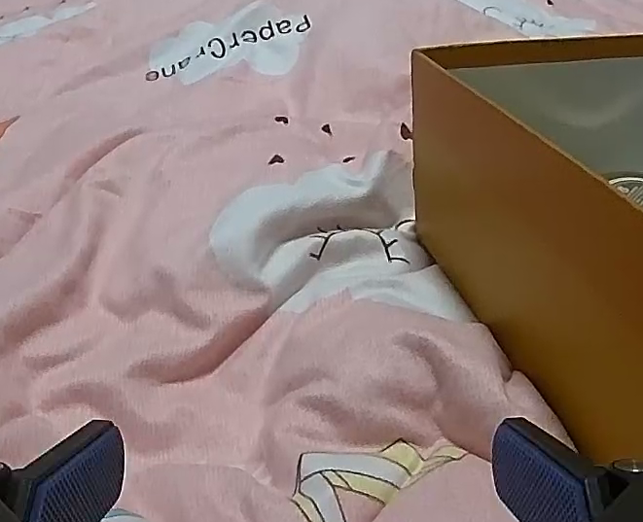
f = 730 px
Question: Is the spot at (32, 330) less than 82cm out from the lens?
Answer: Yep

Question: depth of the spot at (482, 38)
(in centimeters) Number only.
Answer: 71.2

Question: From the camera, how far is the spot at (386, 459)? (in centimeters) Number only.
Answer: 29.1

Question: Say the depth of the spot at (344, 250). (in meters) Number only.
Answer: 0.423

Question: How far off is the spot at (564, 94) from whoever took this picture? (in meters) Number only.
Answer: 0.439

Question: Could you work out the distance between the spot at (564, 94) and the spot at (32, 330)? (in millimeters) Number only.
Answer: 349

